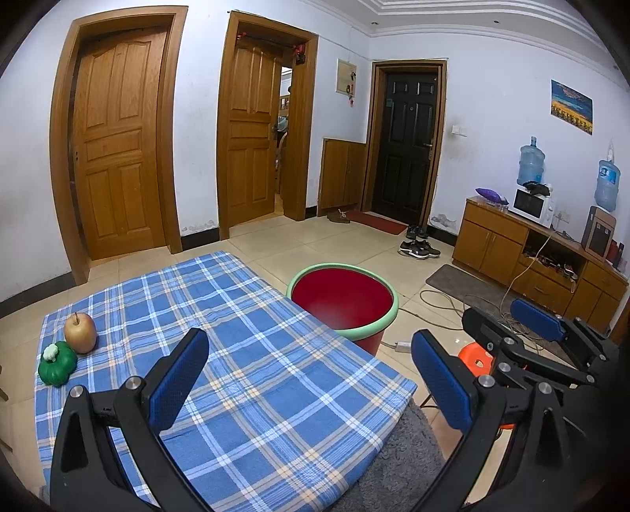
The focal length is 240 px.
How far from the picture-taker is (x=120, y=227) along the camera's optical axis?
151.5cm

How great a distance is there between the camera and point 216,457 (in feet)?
0.595

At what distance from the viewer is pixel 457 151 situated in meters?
1.916

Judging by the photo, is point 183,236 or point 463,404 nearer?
point 463,404

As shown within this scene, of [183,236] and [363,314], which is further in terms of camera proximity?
[183,236]

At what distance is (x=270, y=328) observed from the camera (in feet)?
1.267

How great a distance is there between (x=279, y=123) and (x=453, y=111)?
1871 mm

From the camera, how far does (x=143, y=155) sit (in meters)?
1.391

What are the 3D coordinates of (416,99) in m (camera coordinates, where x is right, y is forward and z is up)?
(1.202, 2.146, 1.858)

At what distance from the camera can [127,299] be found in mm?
397

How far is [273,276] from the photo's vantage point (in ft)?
5.067

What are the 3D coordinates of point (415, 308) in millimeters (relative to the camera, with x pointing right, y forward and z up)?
(607, 1311, -279)

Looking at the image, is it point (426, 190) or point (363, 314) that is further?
point (426, 190)

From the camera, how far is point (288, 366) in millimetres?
316

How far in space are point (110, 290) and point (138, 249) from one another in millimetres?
1631

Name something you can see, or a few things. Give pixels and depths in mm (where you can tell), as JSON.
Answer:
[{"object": "apple", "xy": [80, 333]}, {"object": "toy pepper", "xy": [56, 363]}, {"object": "checked cloth", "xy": [244, 354], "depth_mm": 329}]

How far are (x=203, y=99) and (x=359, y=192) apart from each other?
7.091 ft

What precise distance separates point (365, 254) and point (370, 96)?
6.664ft
